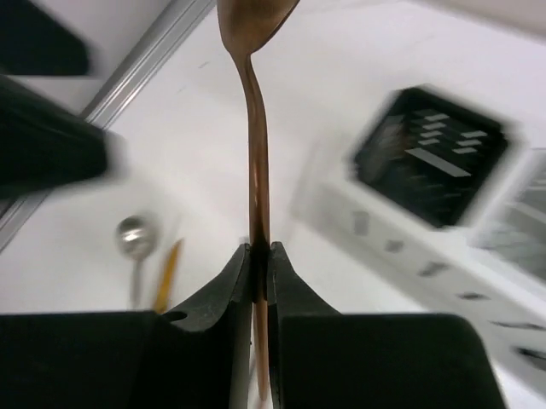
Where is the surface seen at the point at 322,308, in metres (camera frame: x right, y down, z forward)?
(0.011, 0.023, 0.077)

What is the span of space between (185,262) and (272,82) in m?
0.25

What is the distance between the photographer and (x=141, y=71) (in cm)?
52.3

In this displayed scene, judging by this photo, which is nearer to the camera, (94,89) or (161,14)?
(94,89)

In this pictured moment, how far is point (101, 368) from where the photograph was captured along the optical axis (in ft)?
0.10

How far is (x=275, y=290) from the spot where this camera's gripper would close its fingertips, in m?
0.06

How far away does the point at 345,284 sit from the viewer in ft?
1.09

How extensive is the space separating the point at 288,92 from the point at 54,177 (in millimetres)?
374

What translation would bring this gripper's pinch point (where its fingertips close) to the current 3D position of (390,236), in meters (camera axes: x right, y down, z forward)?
(0.087, 0.002, 0.089)

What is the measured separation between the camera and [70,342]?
32mm

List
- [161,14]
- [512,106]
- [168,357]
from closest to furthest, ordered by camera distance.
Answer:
[168,357] → [512,106] → [161,14]

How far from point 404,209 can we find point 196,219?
0.833 ft

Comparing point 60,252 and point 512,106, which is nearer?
point 512,106

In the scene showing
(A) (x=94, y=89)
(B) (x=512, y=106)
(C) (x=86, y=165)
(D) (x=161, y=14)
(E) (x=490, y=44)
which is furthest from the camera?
(D) (x=161, y=14)

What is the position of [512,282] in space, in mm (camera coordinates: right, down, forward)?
(133, 42, 186)

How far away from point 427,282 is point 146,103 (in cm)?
42.4

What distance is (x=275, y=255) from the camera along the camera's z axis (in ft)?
0.41

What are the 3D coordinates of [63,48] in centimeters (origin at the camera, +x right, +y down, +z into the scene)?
(-8.6, -6.4, 13.5)

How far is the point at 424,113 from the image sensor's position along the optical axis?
247mm

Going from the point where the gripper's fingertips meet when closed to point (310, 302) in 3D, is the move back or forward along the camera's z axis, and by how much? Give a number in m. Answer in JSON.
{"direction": "back", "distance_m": 0.068}

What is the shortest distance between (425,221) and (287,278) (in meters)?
0.14

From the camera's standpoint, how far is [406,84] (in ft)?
1.26

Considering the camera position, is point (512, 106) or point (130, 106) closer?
point (512, 106)

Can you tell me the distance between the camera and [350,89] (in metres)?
0.40

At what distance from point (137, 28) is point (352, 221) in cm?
56.1

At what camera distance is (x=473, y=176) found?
0.22m

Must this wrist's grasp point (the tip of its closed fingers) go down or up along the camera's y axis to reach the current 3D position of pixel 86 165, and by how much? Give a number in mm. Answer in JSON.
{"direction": "up", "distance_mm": 30}
